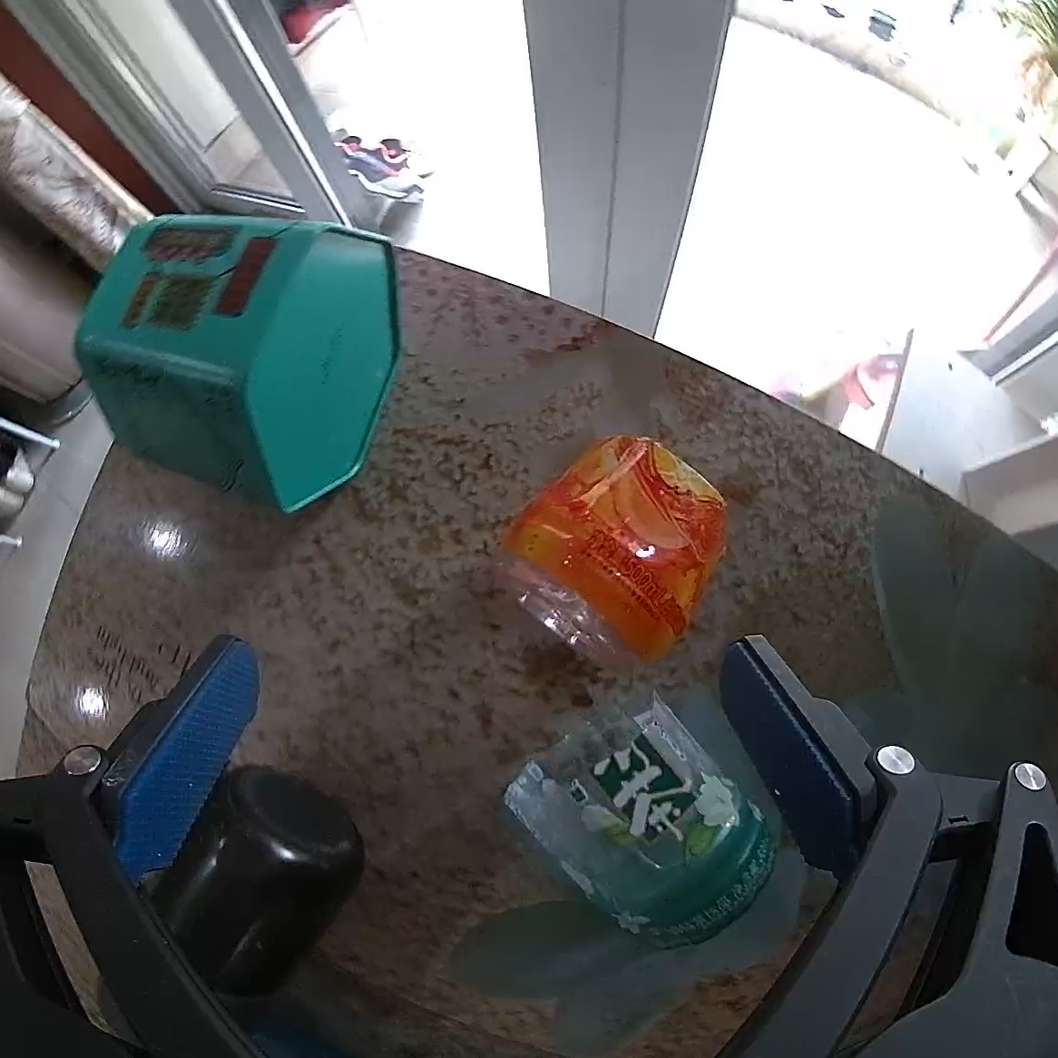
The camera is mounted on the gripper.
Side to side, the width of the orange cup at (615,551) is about 5.7 centimetres.
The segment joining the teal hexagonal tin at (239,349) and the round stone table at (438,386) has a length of 10.7 centimetres.
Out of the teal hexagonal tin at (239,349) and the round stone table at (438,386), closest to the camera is the teal hexagonal tin.
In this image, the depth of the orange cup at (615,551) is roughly 15.0 centimetres.
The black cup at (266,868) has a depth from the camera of 14.0 centimetres.
